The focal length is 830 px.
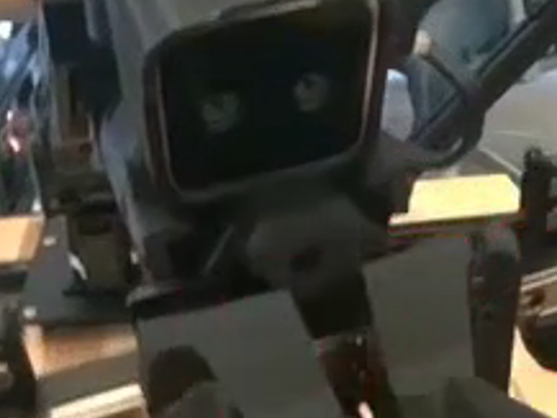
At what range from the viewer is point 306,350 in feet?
0.48

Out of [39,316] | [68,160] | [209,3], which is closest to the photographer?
[209,3]

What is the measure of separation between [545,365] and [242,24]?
11.6 centimetres

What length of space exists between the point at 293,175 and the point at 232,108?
0.03 metres

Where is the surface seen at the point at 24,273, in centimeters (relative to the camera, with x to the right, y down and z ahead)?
(-19.8, 5.1, 64.3)

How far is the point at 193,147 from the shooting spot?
0.16 m

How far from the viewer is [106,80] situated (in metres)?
0.27

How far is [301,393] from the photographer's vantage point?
0.470ft

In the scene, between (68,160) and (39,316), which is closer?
(68,160)

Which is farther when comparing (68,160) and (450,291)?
(68,160)

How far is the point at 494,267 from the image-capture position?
15.8 centimetres

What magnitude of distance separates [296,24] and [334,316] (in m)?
0.06

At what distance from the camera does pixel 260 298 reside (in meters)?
0.15

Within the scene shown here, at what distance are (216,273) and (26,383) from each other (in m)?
0.04

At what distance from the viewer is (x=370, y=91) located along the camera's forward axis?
0.17 meters

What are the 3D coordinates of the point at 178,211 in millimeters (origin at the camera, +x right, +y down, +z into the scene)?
(-21, 1, 176)

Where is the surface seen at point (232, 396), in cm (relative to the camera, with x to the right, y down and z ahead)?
(-0.8, 3.2, 14.2)

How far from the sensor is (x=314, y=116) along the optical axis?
17.0cm

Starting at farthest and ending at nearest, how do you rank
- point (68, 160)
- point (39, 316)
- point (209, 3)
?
1. point (39, 316)
2. point (68, 160)
3. point (209, 3)

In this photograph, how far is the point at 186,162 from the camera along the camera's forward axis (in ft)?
0.55

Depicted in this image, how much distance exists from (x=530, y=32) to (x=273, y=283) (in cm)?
42.4

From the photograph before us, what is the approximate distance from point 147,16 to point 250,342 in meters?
0.06
